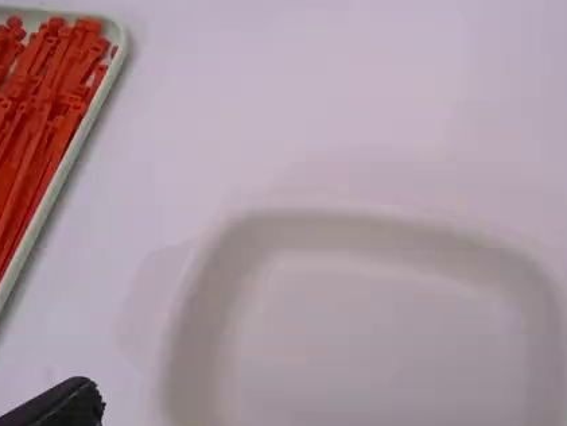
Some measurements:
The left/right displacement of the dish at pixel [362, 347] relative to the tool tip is 5 mm right.
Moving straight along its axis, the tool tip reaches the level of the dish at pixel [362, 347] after 146 mm.
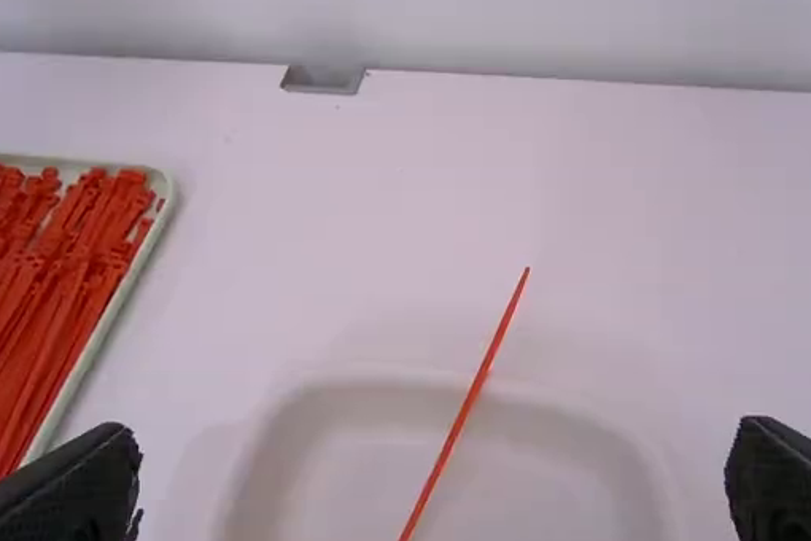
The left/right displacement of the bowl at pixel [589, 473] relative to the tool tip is 71 mm right.
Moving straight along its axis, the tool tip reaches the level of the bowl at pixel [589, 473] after 139 mm.
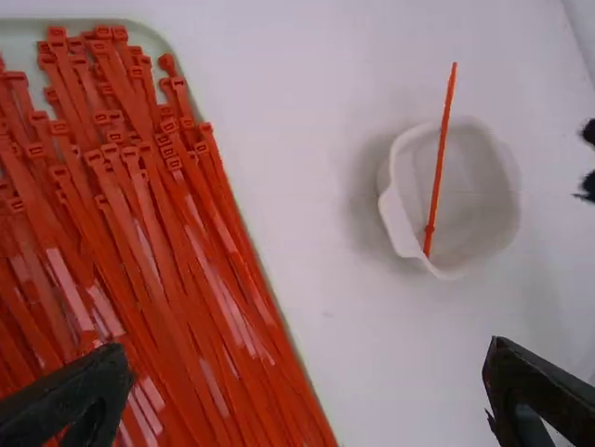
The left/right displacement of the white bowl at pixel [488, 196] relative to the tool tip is 213 mm right.
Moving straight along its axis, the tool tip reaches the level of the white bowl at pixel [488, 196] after 324 mm.
